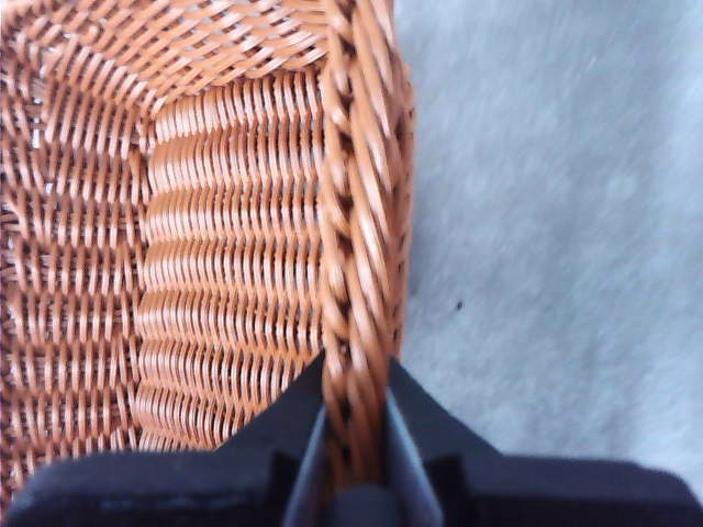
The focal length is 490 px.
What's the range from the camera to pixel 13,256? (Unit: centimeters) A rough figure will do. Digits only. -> 21
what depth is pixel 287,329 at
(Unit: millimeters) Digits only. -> 182
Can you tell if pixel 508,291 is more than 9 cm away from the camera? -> Yep
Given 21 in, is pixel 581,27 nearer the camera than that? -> Yep
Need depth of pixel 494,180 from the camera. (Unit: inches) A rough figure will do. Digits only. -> 9
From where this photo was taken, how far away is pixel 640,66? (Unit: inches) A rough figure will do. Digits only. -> 8
